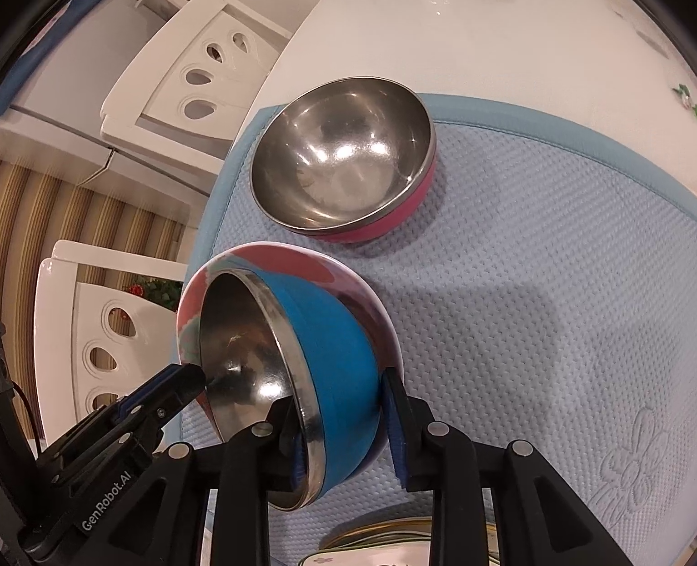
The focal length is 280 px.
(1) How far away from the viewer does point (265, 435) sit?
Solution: I'd estimate 7.3 cm.
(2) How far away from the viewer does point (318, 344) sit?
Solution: I'd estimate 9.8 cm.
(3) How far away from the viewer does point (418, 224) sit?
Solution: I'd estimate 18.9 cm.
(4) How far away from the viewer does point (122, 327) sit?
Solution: I'd estimate 27.7 cm.
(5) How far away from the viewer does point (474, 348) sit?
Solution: I'd estimate 16.6 cm.
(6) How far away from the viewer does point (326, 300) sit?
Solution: I'd estimate 11.8 cm.
